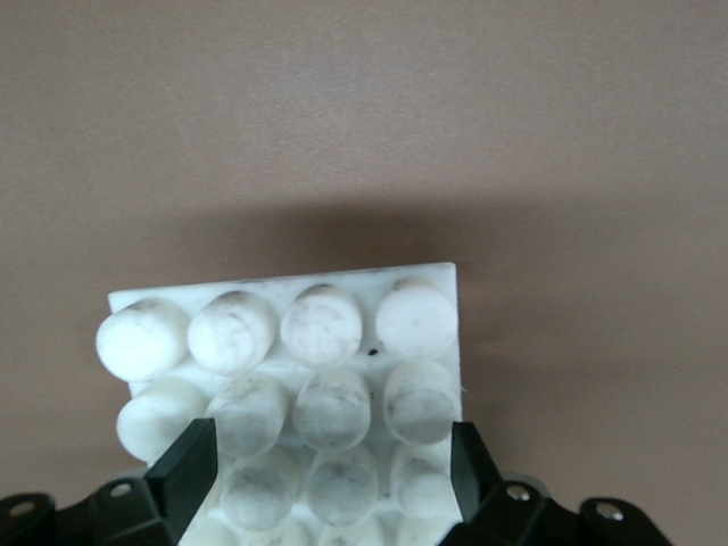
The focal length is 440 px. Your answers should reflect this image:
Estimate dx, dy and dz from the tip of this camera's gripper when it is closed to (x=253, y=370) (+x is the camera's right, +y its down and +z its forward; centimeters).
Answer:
(-3.2, -2.4, 0.0)

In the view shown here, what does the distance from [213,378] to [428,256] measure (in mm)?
90

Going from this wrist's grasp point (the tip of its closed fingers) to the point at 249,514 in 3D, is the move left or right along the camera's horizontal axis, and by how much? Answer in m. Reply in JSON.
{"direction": "left", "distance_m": 0.031}

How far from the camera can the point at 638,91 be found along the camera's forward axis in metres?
0.144

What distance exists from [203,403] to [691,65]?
0.667 feet

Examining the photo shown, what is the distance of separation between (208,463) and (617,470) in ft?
0.515

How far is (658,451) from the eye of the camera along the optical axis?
0.567 feet

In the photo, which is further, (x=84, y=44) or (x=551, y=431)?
(x=551, y=431)

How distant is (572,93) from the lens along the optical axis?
0.474 ft

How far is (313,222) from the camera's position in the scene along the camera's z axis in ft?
0.515

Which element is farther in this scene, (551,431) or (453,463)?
(551,431)

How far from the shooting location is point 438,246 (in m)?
0.158

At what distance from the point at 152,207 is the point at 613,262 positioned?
166 mm

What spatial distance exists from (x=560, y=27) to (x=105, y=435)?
0.742 feet

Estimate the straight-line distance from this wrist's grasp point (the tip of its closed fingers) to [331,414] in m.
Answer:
0.018

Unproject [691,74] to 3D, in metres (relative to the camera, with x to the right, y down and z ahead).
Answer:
(0.106, -0.065, 0.142)

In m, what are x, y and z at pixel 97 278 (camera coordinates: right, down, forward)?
(-0.101, 0.001, 0.163)

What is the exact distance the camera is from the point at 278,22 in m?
0.142

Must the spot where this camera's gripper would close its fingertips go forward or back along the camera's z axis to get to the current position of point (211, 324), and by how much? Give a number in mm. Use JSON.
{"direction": "back", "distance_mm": 22}

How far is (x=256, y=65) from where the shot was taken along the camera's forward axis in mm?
145

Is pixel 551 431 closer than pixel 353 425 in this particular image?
No

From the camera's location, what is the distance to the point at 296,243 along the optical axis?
15.9 centimetres

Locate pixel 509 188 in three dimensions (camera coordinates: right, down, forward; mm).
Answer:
(49, -30, 152)

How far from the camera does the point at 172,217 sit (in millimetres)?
157
